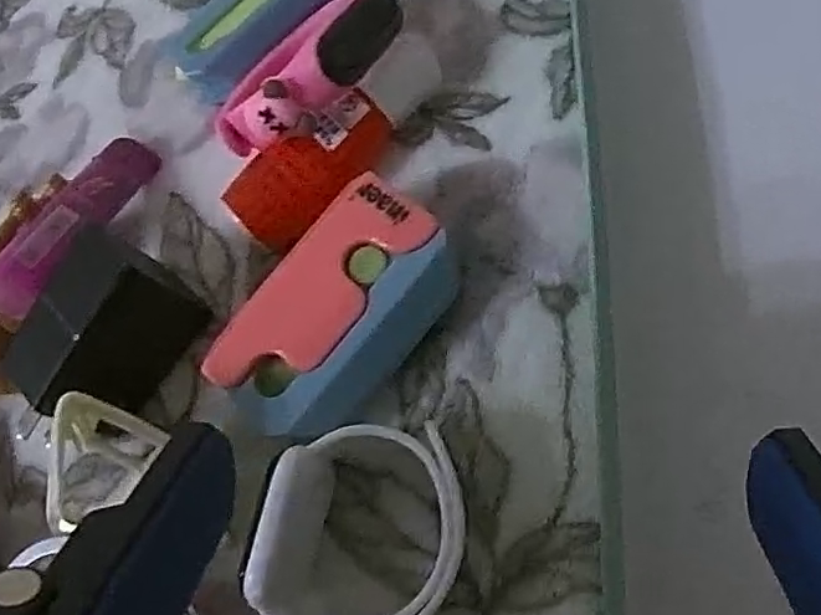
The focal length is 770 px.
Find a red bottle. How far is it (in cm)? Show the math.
Location: (301, 173)
Edges: (244, 227), (433, 52)
Span in pixels = sqrt((433 - 244)^2 + (227 - 52)^2) = 258 px
Actual span ≈ 7.5 cm
Distance from the camera = focal length * actual span / span in pixels = 770 * 7.5 / 258 = 22.4 cm
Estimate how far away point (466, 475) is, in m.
0.180
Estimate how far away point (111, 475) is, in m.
0.201
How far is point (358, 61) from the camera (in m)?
0.207
